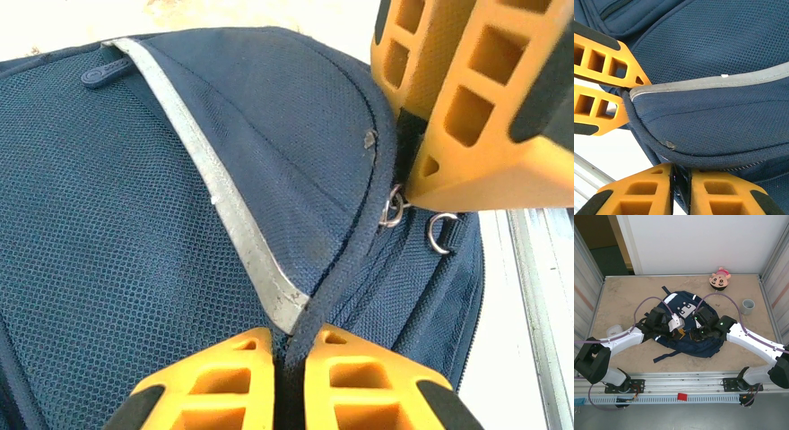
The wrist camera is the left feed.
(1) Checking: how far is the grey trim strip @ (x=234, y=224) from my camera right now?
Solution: 0.099 m
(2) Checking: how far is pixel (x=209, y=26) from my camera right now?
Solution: 0.379 m
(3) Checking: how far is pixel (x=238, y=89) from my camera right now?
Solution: 0.126 m
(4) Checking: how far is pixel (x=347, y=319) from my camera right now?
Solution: 0.091 m
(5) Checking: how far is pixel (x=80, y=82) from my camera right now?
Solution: 0.192 m
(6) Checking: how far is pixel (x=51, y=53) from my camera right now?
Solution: 0.204 m
